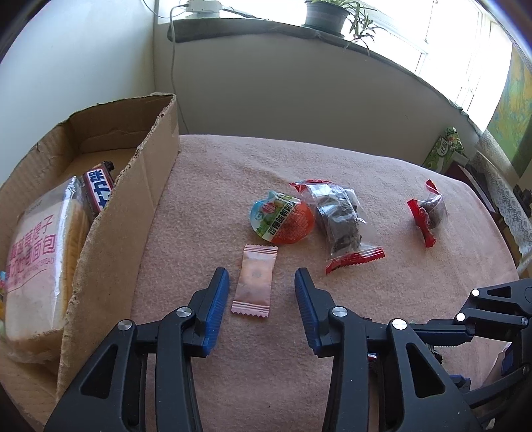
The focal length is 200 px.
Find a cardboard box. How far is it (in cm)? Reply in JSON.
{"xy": [133, 213], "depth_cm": 9.8}
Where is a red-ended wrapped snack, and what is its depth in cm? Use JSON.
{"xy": [428, 213], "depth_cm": 15.6}
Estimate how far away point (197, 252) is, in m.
0.130
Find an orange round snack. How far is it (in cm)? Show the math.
Position in the image: (282, 221)
Edge pixels: (253, 205), (309, 233)
Apparent size = √((309 - 253)² + (233 - 205)²) = 63 px
Actual size ≈ 4.5 cm
Depth = focal length · actual size / apparent size = 200 · 4.5 / 63 = 14.3 cm
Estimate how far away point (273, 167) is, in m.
0.197
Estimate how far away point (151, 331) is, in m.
0.066
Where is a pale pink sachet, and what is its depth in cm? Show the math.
Position in the image: (255, 281)
Edge pixels: (238, 278), (271, 282)
Apparent size = √((271 - 238)² + (282 - 278)²) = 33 px
Actual size ≈ 2.0 cm
Depth = focal length · actual size / apparent size = 200 · 2.0 / 33 = 12.1 cm
